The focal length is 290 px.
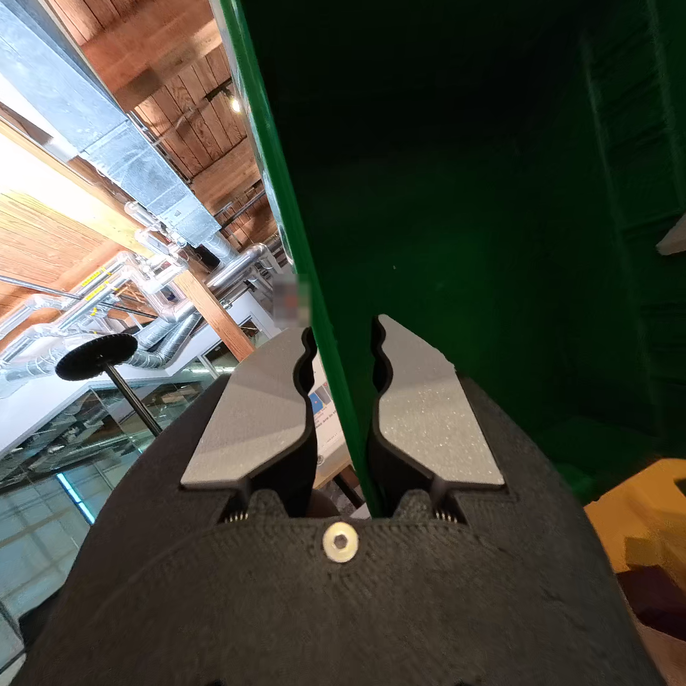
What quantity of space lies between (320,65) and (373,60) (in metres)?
0.030

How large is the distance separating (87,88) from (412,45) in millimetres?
1880

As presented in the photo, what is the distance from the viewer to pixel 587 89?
164mm

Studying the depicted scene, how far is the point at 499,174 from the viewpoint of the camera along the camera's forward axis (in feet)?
0.650

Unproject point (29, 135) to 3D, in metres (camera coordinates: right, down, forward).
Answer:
(-1.803, -1.193, 1.653)

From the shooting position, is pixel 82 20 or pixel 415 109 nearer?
pixel 415 109

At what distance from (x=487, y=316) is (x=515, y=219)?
0.236 ft

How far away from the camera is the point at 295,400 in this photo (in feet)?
0.269

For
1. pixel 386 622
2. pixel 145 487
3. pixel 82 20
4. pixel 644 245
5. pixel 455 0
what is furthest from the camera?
pixel 82 20

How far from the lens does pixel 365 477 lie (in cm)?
10.3

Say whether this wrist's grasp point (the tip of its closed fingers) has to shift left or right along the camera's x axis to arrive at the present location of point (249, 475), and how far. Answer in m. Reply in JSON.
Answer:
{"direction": "left", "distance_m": 0.021}

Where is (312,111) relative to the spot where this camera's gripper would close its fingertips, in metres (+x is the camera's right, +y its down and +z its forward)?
(-0.018, -0.126, 0.026)

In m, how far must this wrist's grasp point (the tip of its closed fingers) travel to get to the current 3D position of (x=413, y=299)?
0.064

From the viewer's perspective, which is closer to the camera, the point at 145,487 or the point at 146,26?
the point at 145,487

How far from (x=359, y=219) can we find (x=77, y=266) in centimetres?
384.6

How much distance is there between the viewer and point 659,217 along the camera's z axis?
15.5 centimetres

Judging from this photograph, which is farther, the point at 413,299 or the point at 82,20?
the point at 82,20

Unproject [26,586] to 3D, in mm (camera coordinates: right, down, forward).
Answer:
(-4242, 3261, 3854)

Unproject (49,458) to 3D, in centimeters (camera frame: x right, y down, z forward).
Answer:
(-428.0, 167.8, 419.2)

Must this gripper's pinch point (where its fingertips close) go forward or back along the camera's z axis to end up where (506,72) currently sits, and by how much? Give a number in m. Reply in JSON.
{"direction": "forward", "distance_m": 0.044}

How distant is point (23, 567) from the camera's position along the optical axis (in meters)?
3.938

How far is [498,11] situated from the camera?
0.153 metres

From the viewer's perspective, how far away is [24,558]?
4.001 m

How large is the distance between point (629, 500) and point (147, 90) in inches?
109.37

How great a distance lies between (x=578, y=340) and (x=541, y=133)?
0.141m

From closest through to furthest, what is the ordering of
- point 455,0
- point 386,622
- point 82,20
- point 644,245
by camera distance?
point 386,622, point 455,0, point 644,245, point 82,20

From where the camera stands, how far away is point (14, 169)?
1540 mm
